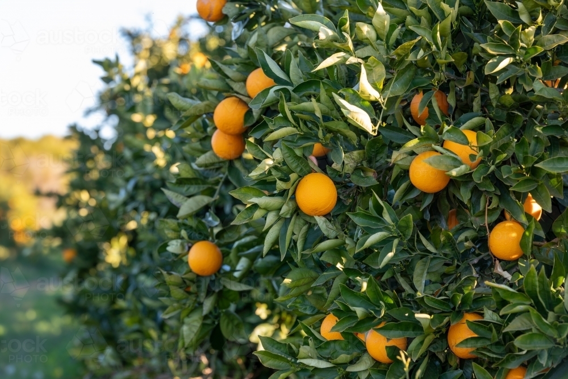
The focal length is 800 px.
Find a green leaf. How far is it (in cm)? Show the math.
Location: (400, 329)
Endpoints: (375, 329), (423, 329)
Size in pixels = 423 - 375 = 48 px
Physical size ≈ 8.7 cm
Depth = focal length · physical size / size in pixels = 800 · 8.7 / 48 = 145.0 cm
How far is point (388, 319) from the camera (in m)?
1.474
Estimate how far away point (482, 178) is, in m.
1.432
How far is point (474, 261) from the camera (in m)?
1.517
